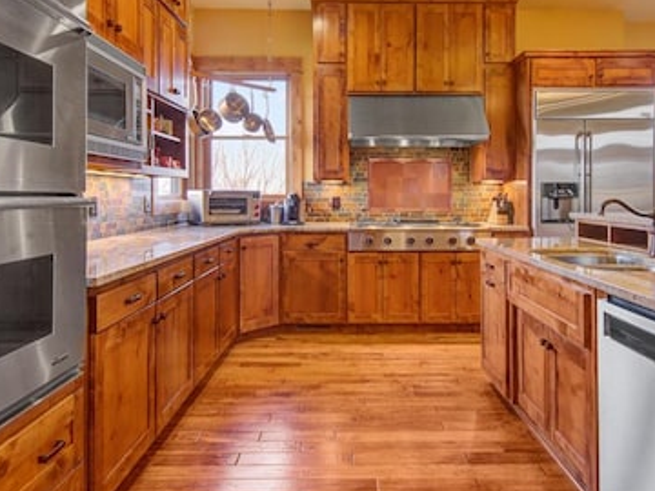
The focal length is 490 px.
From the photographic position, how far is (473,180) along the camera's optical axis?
14.9 ft

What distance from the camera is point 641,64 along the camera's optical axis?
3957mm

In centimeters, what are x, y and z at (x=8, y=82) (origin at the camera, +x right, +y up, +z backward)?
(-78, 41, -121)

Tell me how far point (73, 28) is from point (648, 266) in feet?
7.40

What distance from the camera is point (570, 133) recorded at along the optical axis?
3993 mm

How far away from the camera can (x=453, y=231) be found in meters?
4.07

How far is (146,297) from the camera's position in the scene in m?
2.08

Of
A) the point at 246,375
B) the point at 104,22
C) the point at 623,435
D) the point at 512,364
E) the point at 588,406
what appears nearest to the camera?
the point at 623,435

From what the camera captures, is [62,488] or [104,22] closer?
[62,488]

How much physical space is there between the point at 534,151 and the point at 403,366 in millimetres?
2148

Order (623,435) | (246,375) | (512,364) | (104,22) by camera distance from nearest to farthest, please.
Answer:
(623,435)
(104,22)
(512,364)
(246,375)

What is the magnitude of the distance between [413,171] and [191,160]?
6.94 ft

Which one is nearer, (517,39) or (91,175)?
(91,175)

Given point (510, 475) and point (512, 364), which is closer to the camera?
point (510, 475)

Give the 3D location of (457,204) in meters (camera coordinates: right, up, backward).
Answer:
(1.29, 0.41, -4.69)

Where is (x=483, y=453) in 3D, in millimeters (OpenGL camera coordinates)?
(713, -931, -2261)

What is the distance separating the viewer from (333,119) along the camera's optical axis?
14.1ft

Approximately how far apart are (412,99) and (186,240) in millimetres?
2394

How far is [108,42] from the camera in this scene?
199 cm

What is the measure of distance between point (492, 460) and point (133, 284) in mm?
1694

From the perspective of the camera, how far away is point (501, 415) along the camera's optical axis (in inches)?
103

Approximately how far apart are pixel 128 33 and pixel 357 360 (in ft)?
8.13

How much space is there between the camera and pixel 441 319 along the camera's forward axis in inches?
162
